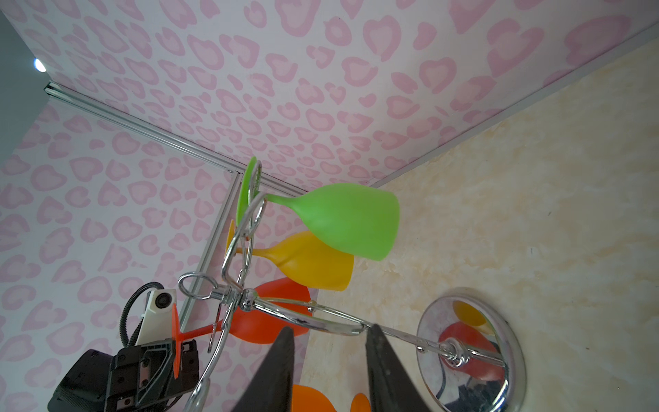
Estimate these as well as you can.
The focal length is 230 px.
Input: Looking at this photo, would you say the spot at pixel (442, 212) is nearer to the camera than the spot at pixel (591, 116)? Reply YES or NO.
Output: NO
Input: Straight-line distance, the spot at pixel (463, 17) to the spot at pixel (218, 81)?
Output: 48.9 centimetres
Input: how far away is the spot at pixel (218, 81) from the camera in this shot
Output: 53.2 centimetres
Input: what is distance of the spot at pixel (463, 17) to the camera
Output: 31.3 centimetres
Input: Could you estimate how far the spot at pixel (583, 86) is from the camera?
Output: 29.9 centimetres
